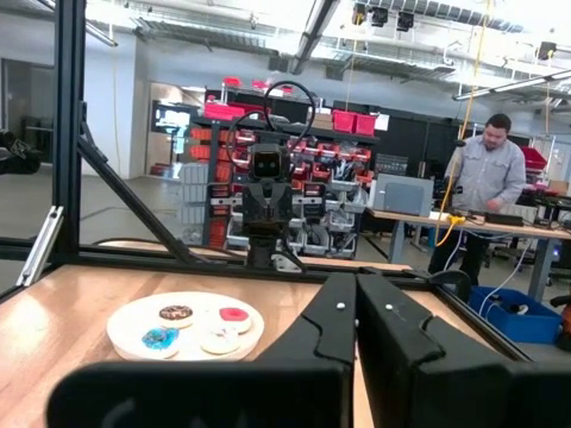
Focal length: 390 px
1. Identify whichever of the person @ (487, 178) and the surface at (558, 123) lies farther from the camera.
the surface at (558, 123)
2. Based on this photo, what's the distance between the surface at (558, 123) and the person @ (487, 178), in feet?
10.6 feet
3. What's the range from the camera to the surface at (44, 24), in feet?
14.4 feet
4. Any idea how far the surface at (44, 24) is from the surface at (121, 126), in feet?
4.2 feet
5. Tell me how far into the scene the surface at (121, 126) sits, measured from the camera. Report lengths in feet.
16.0 feet
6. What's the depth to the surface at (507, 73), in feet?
14.9 feet
